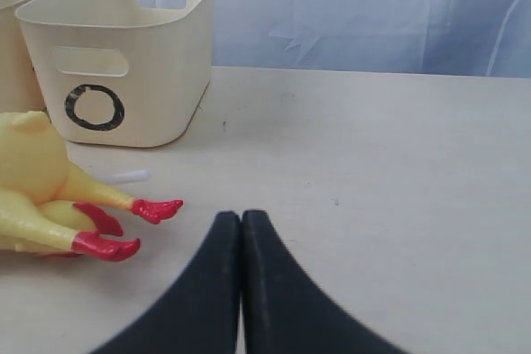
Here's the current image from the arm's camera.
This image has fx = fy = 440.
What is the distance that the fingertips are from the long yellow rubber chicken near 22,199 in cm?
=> about 24.7 centimeters
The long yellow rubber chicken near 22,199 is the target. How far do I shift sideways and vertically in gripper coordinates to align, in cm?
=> left 15.0 centimeters and down 8.7 centimeters
